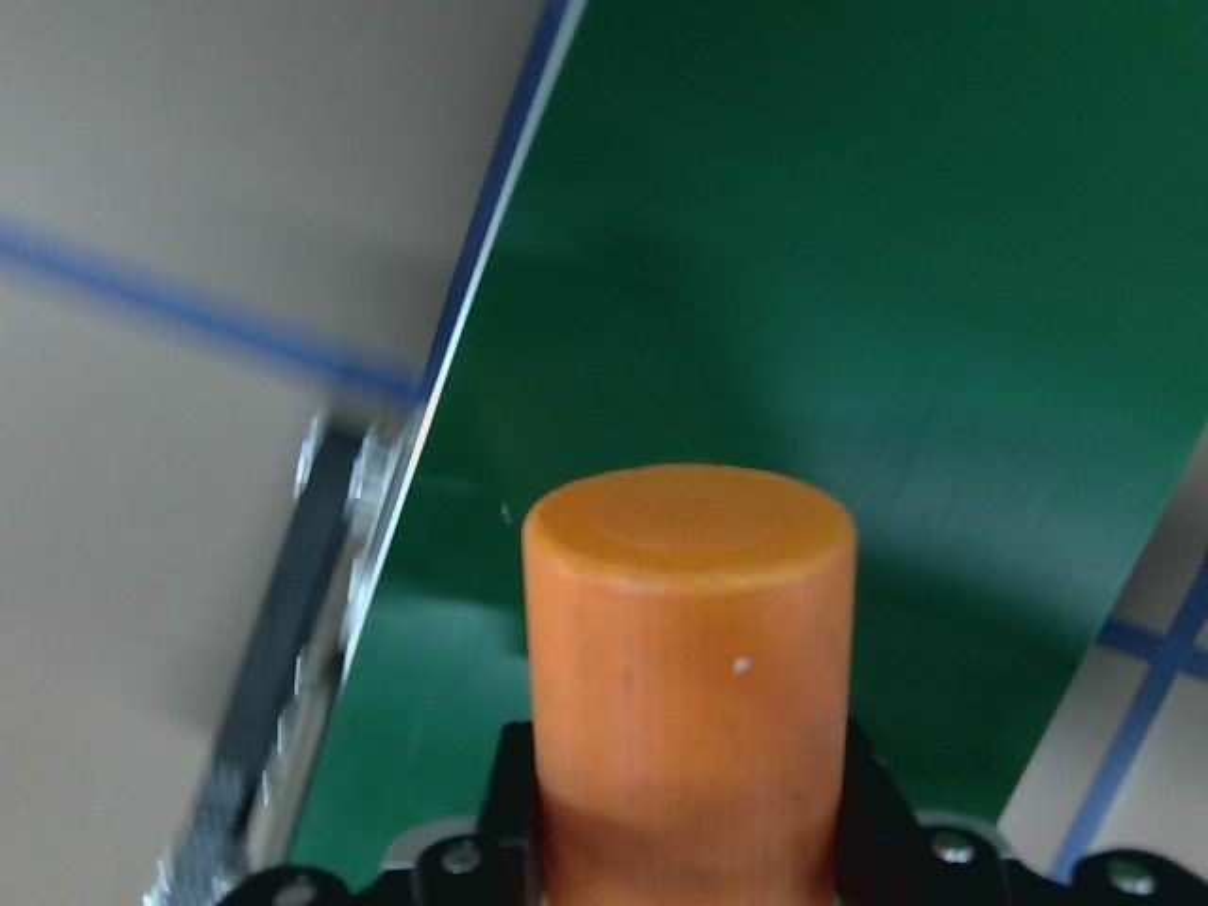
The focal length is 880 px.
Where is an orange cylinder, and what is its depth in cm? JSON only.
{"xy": [689, 586], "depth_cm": 10.6}
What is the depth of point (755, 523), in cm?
12.0
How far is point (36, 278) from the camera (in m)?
0.238
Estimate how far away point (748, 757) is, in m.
0.110
